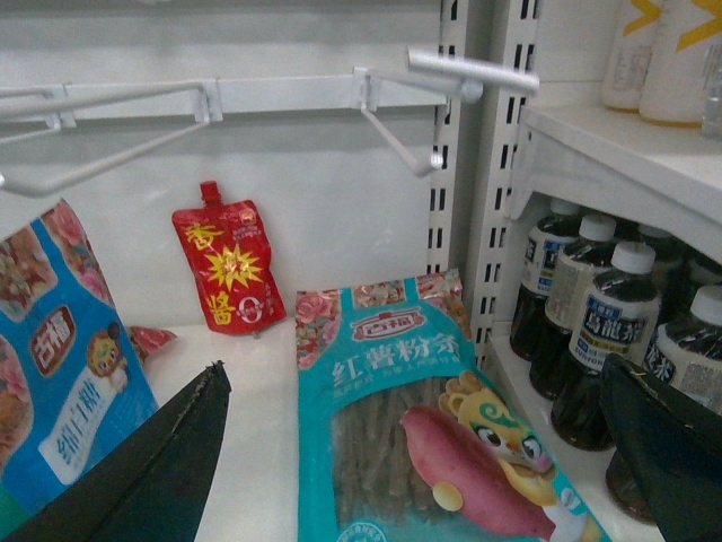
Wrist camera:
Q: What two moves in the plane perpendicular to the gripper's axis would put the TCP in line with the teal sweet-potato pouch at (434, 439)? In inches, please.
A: right: 1.6 and down: 7.9
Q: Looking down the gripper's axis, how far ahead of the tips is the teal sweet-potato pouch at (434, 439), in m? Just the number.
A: 0.152
